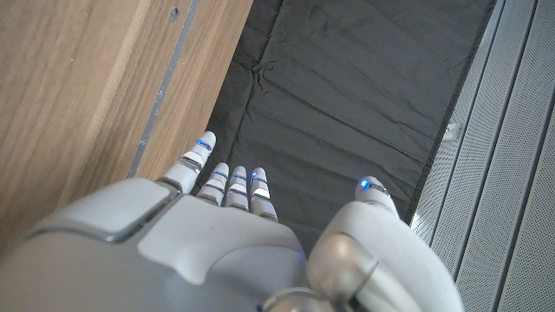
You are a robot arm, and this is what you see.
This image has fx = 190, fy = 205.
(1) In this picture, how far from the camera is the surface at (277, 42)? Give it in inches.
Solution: 24.5 in
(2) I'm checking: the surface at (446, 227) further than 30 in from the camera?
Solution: yes
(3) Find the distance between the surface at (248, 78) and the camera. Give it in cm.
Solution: 59.9 cm
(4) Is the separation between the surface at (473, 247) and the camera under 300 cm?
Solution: yes
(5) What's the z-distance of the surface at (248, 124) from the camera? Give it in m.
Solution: 0.606 m
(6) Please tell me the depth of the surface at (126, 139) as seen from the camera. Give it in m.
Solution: 0.209 m
